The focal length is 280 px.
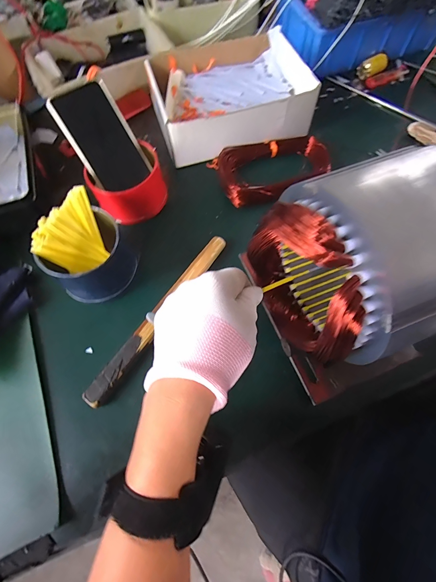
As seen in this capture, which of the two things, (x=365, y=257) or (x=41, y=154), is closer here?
(x=365, y=257)

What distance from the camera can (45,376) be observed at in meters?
0.336

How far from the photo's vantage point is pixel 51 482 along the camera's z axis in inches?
11.34

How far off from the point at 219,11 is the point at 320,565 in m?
0.942

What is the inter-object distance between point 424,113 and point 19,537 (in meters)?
0.815

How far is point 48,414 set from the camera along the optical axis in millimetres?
320

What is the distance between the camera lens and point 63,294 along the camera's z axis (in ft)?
1.249

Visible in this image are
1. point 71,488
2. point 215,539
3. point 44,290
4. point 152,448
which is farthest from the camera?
point 215,539

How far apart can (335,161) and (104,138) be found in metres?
0.357

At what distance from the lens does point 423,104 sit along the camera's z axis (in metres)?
0.506

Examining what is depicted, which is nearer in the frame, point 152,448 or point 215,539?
point 152,448

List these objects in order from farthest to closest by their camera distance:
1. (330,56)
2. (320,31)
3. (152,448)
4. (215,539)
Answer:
1. (215,539)
2. (330,56)
3. (320,31)
4. (152,448)

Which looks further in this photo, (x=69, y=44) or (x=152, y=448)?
(x=69, y=44)

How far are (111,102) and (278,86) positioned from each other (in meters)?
0.287

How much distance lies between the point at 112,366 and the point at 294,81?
52.9cm

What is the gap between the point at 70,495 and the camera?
285 millimetres

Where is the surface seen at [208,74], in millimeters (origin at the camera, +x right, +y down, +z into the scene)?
(-17, -380, 497)

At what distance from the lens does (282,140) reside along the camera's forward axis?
0.471 m

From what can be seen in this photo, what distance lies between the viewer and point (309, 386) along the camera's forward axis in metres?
0.299

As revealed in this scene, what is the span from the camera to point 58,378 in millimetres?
336

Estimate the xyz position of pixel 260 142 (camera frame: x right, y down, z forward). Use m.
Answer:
(0.072, -0.247, 0.473)

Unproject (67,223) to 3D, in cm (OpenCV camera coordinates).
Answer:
(-18.1, -8.1, 34.1)

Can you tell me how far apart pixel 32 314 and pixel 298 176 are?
43.7 centimetres
